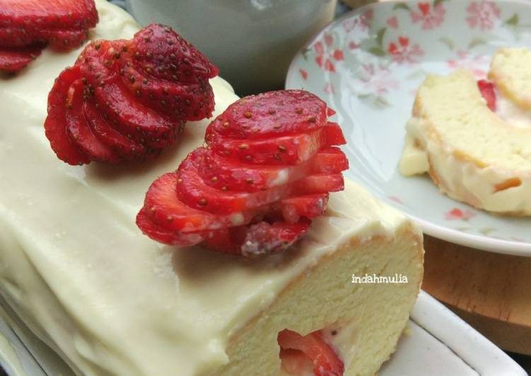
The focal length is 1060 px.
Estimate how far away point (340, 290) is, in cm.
24.6
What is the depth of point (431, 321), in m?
0.271
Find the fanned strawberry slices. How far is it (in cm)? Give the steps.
Pixel: (251, 177)
Edge pixels: (155, 239), (336, 124)
Apparent span = sqrt((336 - 155)^2 + (239 - 124)^2) = 214 px
Real span: about 4.6 cm
Depth = focal length * real span / apparent span = 1060 * 4.6 / 214 = 22.8 cm
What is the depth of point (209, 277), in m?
0.229
